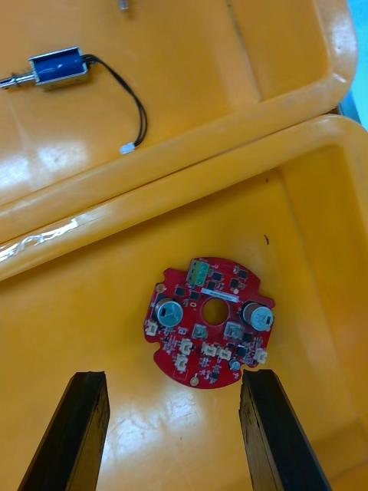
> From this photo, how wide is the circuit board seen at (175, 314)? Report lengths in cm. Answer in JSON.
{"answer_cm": 9.1}
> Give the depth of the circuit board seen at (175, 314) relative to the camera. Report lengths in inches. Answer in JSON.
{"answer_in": 7.4}
